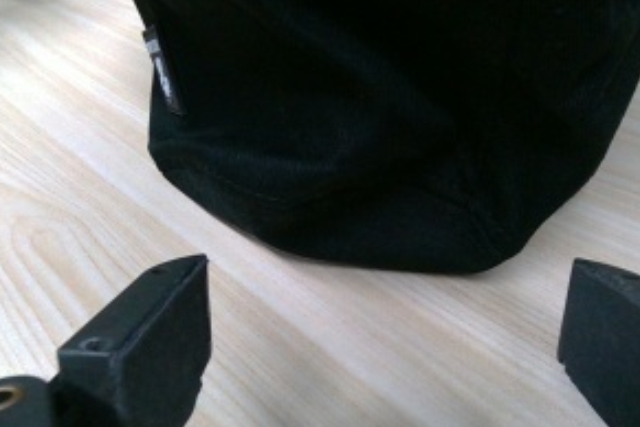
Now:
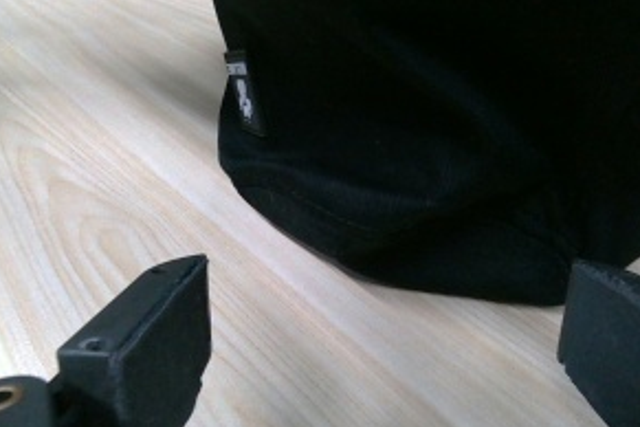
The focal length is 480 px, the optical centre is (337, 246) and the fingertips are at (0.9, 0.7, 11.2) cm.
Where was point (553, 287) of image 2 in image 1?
[474, 253]
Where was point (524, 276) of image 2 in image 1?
[446, 244]
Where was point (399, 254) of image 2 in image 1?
[319, 227]
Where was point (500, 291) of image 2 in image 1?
[427, 262]
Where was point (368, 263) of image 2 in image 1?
[293, 239]
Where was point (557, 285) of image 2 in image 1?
[477, 250]
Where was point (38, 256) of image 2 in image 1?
out of view
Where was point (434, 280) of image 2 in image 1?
[363, 254]
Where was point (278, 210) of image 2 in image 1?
[198, 190]
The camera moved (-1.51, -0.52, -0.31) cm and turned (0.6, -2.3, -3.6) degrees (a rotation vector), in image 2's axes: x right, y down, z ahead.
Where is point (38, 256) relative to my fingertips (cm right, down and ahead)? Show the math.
Match in image 1: out of view, so can't triangulate
Depth by eye: about 19.2 cm
Right of the camera = (x - centre x) * depth / focal length = (38 - 337) * 19.2 / 480 = -12.0 cm
Down from the camera = (y - centre y) * depth / focal length = (256 - 246) * 19.2 / 480 = 0.4 cm
Offset = (right, down, depth) - fingertips = (-12.0, 0.4, 19.2) - (0.9, 0.7, 11.2) = (-12.9, -0.3, 8.0) cm
Is that point where the fingertips would close? no
